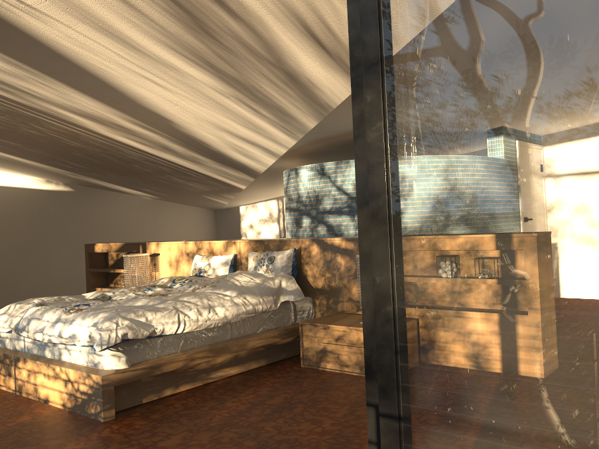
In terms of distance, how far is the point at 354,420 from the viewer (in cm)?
329

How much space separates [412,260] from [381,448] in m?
0.43

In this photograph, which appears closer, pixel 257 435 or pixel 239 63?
pixel 257 435

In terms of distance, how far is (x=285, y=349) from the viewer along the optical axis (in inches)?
191

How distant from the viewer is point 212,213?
1162cm

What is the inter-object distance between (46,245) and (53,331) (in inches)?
220

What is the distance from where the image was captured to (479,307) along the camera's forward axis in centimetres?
115

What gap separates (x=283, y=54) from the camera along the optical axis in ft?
12.5

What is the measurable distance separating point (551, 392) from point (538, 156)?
1.43 feet

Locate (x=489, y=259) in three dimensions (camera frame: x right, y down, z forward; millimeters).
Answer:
(371, 69, 1133)

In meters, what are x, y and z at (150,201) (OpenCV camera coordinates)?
(-2.64, -0.40, 10.56)

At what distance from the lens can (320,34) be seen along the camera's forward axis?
3.48m

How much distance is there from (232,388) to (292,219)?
9.13ft

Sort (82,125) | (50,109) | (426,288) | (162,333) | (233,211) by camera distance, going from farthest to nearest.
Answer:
(233,211) > (82,125) > (50,109) > (162,333) > (426,288)

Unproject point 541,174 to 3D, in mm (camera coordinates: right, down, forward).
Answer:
(446, -93, 1060)

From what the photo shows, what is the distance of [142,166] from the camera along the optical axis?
776 centimetres

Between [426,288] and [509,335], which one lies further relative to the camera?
[426,288]

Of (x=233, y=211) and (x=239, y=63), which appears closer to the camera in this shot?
(x=239, y=63)

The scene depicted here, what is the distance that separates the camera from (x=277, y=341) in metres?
4.79

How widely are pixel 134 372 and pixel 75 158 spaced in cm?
455

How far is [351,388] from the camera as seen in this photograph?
391cm

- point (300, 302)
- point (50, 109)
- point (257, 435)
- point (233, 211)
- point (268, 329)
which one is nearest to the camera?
point (257, 435)

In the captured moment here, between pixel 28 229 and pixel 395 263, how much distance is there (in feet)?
28.7
